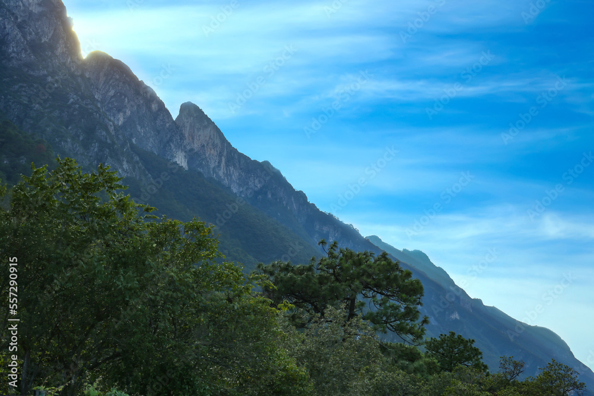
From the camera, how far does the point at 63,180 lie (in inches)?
548

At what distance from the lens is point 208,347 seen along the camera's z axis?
14641 millimetres

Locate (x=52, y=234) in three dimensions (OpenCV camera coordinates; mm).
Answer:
(-7221, 1070, 13164)

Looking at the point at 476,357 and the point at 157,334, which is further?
the point at 476,357

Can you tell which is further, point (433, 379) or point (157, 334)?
point (433, 379)

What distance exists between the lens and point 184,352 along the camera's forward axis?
14.2 metres

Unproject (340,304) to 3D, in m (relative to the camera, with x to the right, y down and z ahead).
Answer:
(3.39, 8.41, 35.03)

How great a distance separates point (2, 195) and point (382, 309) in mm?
28971

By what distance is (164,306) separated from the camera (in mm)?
13914

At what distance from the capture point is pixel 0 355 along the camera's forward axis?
39.2 ft

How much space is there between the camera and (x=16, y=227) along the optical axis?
41.9 feet

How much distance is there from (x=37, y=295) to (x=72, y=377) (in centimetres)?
256

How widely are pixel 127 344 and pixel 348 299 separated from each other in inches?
999

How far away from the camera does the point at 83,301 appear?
13.3 m

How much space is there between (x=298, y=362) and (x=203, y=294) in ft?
26.5

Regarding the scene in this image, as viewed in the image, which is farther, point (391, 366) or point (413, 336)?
point (413, 336)

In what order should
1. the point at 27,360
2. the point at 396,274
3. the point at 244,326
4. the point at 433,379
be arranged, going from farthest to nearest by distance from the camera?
the point at 396,274
the point at 433,379
the point at 244,326
the point at 27,360

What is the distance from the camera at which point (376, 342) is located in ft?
79.8

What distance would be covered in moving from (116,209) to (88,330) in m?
3.89

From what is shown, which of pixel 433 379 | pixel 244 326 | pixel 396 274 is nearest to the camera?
pixel 244 326

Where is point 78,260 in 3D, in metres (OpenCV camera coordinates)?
(-6.43, 1.85, 13.12)

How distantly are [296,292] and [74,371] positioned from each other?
2540 centimetres

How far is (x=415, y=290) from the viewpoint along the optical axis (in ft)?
120
